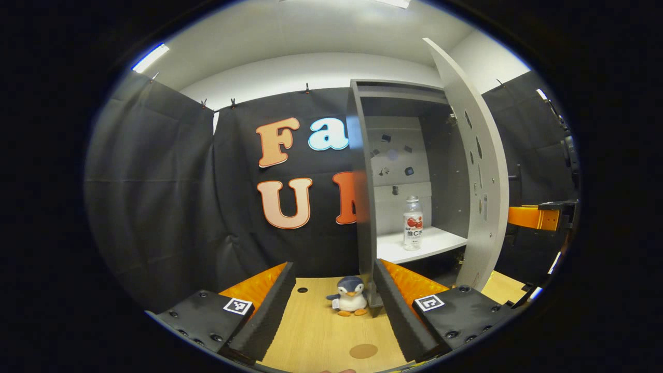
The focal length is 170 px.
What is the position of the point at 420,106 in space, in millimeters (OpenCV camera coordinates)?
(363, -371, 528)

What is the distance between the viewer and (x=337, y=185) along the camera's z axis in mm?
905

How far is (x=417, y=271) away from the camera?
582mm

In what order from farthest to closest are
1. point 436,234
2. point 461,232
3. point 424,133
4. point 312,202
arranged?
point 312,202, point 424,133, point 436,234, point 461,232

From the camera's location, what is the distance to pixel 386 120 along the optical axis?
74.0 centimetres

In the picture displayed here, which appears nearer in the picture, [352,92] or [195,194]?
[352,92]

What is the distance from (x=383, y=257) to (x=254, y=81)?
1615 millimetres

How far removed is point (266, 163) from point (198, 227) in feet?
1.932

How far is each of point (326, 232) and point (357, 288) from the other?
0.437m

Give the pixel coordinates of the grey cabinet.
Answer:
[362,170]

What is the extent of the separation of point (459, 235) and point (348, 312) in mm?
573

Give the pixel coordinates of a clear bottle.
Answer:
(413,222)

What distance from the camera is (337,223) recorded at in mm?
892

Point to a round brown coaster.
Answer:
(363, 351)

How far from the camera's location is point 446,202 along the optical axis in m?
0.575

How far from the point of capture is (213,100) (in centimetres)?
98.8

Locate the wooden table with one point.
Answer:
[321,336]

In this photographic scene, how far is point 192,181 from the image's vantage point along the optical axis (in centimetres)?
69.7

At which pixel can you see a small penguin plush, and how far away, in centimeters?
(350, 296), 48.8 centimeters

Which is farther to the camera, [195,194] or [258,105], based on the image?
[258,105]

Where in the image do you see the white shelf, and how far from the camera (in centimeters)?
(440, 240), 48.9 centimeters

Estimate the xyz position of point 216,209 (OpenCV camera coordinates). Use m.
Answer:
(-0.703, 0.161, 0.831)

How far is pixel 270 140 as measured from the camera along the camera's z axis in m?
0.939
